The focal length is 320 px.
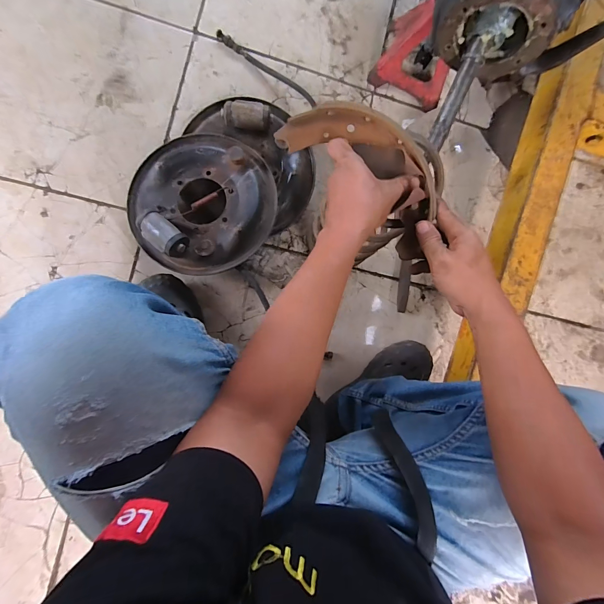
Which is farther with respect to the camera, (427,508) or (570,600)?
(427,508)

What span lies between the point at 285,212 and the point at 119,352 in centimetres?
52.3

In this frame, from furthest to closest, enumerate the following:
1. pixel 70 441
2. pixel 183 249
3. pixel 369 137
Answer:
pixel 183 249, pixel 369 137, pixel 70 441

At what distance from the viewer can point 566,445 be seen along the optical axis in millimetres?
276

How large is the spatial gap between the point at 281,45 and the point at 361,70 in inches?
7.35

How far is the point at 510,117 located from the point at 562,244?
1.118 ft

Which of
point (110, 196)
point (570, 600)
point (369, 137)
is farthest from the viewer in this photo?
point (110, 196)

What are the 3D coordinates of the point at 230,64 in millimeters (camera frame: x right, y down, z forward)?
(-152, -507, 688)

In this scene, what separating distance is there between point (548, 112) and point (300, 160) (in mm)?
488

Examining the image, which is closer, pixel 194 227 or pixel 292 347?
pixel 292 347

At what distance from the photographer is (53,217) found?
0.64 meters

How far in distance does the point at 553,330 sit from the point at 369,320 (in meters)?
0.47

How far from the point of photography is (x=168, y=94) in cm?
66.5

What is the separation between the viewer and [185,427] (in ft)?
0.84

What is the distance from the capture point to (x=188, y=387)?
0.26 m

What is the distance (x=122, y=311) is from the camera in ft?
0.72

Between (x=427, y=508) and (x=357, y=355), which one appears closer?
(x=427, y=508)

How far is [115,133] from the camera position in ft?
2.15

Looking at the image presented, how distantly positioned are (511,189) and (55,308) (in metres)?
0.76

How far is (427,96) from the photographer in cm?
72.6

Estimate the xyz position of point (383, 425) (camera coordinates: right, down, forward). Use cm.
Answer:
(10.4, 15.9, 41.4)

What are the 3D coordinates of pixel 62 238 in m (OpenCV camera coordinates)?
(-0.474, -0.127, 0.638)

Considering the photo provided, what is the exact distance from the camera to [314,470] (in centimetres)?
35.9
